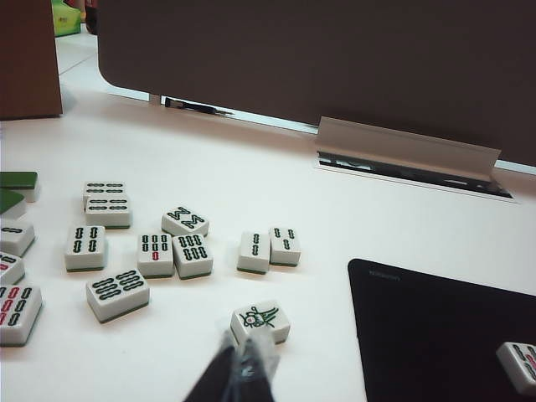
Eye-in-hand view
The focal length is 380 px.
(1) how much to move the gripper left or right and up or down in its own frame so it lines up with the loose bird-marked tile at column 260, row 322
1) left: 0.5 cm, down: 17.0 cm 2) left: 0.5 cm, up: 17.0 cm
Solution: 1
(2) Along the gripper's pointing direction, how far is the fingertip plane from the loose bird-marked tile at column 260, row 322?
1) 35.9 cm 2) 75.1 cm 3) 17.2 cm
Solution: 3
